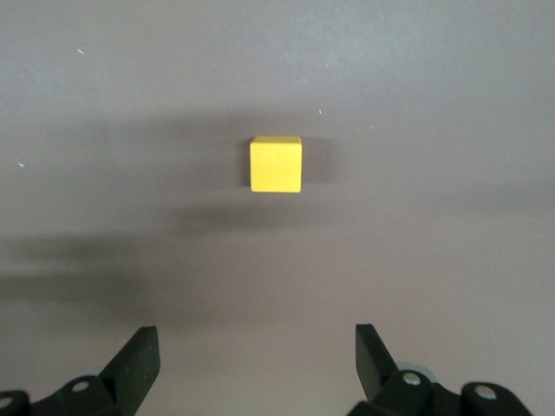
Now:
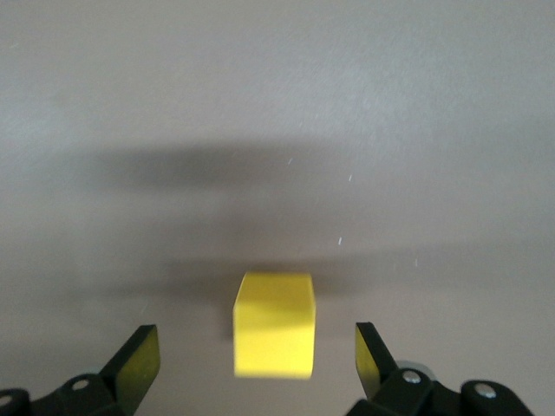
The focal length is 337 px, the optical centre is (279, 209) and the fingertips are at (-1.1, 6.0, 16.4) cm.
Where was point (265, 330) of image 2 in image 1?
[270, 159]
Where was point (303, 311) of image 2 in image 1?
[294, 143]
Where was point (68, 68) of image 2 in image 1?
out of view
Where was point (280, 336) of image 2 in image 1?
[279, 162]
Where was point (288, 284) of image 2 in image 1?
[285, 140]
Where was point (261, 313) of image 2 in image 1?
[267, 152]
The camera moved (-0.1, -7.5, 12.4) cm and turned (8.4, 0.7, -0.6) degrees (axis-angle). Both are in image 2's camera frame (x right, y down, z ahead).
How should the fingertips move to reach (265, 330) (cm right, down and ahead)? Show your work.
In image 1: (270, 159)
Lens distortion: small
Corrected for the turn = (270, 159) rotated by (-8.4, -0.7, 0.6) degrees = (266, 209)
Disparity in y = 209 - 330 = -121 px
Pixels from centre = 209 - 209 = 0 px
Depth = (focal length * move down - pixels from centre * move ahead) / disparity = (337 * (-7.5) - 0 * 12.4) / (-121) = (-2527.5 - 0) / (-121) = -2527.5 / (-121) = 20.9 cm
Right of the camera = (x - centre x) * depth / focal length = (265 - 279) * 20.9 / 337 = -0.9 cm
Down from the camera = (y - centre y) * depth / focal length = (330 - 209) * 20.9 / 337 = 7.5 cm
From the fingertips = (right, down, depth) - fingertips = (-0.9, 7.5, 20.9) - (-1.1, 6.0, 16.4) = (0.2, 1.5, 4.5) cm
Would the fingertips close on that exact spot? no
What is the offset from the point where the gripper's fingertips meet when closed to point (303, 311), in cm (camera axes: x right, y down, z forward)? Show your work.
In image 1: (294, 143)
Lens distortion: small
Corrected for the turn = (294, 143) rotated by (-8.4, -0.7, 0.6) degrees = (290, 193)
Disparity in y = 193 - 311 = -118 px
Pixels from centre = 193 - 209 = -16 px
Depth = (focal length * move down - pixels from centre * move ahead) / disparity = (337 * (-7.5) - (-16) * 12.4) / (-118) = (-2527.5 - (-198.4)) / (-118) = -2329.1 / (-118) = 19.7 cm
Right of the camera = (x - centre x) * depth / focal length = (303 - 279) * 19.7 / 337 = 1.4 cm
Down from the camera = (y - centre y) * depth / focal length = (311 - 209) * 19.7 / 337 = 6.0 cm
From the fingertips = (right, down, depth) - fingertips = (1.4, 6.0, 19.7) - (-1.1, 6.0, 16.4) = (2.5, 0.0, 3.3) cm
Would the fingertips close on that exact spot? no
